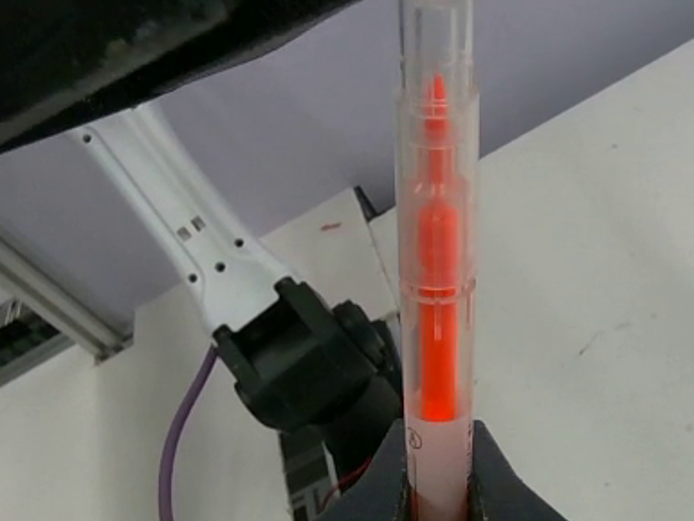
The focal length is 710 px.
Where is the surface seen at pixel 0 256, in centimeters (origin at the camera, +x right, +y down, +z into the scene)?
(-30.8, -0.1, 68.7)

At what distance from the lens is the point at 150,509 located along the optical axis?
584 mm

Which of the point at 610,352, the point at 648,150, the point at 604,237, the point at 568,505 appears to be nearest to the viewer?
the point at 568,505

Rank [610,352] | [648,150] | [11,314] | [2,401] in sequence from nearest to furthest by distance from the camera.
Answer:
1. [610,352]
2. [648,150]
3. [2,401]
4. [11,314]

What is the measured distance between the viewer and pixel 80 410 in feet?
2.36

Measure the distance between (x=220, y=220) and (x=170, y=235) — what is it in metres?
0.03

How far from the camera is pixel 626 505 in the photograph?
39.2cm

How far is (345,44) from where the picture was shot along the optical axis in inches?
25.58

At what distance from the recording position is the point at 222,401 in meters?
0.63

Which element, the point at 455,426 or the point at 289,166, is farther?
the point at 289,166

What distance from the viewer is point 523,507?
9.2 cm

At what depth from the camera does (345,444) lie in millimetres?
482

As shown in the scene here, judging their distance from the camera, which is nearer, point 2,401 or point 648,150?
point 648,150

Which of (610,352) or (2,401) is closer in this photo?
(610,352)

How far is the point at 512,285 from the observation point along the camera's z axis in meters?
0.56

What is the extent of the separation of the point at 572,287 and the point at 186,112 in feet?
1.22

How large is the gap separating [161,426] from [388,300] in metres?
0.23

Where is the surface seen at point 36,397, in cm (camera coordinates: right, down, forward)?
(-31.9, 14.4, 77.3)

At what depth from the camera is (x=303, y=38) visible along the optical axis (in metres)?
0.64

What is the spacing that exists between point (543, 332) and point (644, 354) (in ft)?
0.26

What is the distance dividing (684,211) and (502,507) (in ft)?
1.61

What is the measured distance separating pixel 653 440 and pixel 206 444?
363 millimetres

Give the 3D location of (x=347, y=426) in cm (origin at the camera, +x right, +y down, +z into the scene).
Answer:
(0.0, 10.9, 46.4)
